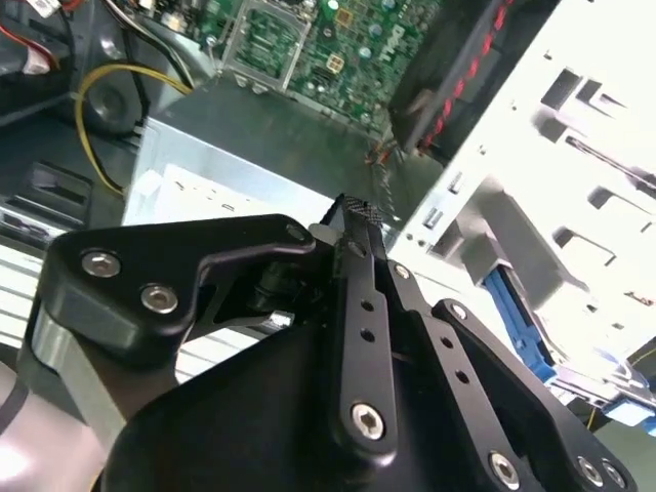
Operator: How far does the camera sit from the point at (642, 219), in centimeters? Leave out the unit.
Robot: 37.0
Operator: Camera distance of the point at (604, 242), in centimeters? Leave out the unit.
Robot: 39.0
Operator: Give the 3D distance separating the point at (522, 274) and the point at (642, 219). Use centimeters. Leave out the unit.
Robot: 17.3
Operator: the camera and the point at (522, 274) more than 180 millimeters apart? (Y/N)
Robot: Y
